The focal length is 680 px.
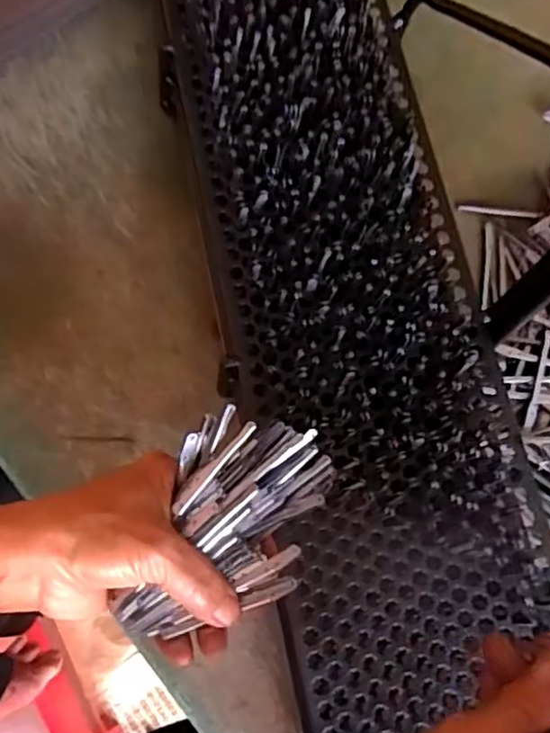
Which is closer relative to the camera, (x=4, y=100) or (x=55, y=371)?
(x=55, y=371)

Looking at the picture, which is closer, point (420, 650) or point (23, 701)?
point (420, 650)

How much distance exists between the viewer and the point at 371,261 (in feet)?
1.272

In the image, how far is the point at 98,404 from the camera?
1.420 ft

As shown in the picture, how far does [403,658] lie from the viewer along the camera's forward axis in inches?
13.39

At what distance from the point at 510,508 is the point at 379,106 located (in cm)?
24.7

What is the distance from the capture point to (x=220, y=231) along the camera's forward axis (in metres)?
0.409

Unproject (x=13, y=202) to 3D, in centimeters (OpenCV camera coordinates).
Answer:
(-18.4, -11.3, 46.9)

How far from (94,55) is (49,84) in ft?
0.153

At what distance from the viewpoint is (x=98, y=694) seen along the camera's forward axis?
2.818 feet

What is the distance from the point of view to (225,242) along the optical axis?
405 mm

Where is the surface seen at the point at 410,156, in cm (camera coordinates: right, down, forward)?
(7.9, -12.4, 42.5)

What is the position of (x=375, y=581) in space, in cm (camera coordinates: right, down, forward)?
(5.1, 11.3, 35.2)

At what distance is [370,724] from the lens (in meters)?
0.329

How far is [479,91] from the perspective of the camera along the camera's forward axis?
550 mm

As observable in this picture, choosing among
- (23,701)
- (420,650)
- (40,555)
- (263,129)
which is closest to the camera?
(40,555)

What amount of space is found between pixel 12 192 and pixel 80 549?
0.298 meters

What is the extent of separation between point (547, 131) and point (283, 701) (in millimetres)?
444

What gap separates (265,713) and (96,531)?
0.608ft

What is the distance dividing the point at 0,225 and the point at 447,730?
405 millimetres

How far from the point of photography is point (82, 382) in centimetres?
43.6

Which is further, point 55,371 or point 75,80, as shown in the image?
point 75,80

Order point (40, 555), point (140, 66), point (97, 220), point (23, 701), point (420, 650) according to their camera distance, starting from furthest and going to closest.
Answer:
point (23, 701), point (140, 66), point (97, 220), point (420, 650), point (40, 555)
